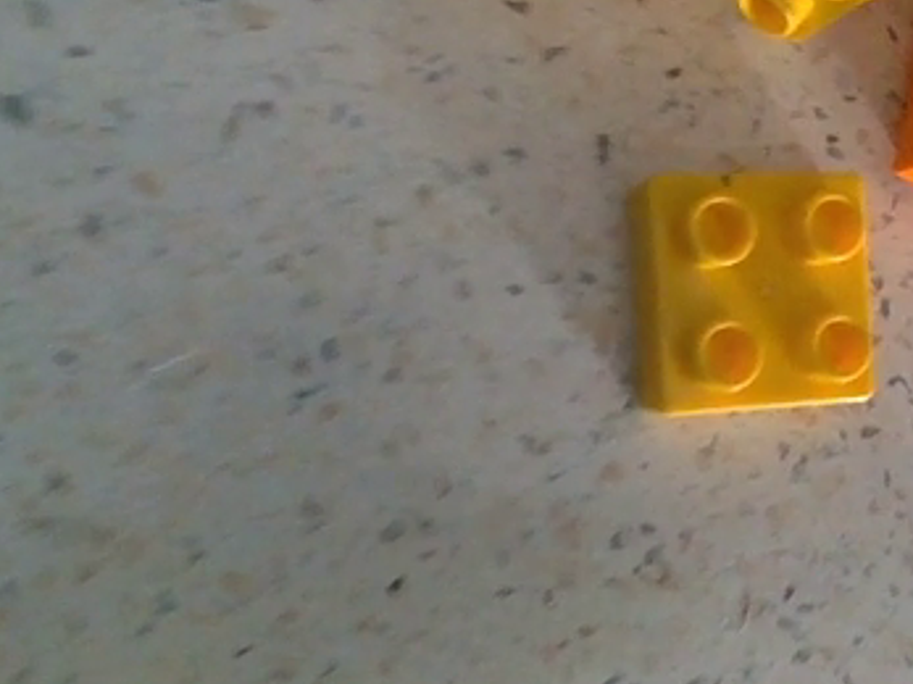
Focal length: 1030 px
**Question:** Test: the yellow lego located at (751,256) width greater than 20 millimeters? Answer in JSON.
**Answer:** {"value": true}

**Question:** Estimate depth: the yellow lego located at (751,256). Report lengths in millimetres. Answer in JSON.
**Answer:** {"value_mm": 136}

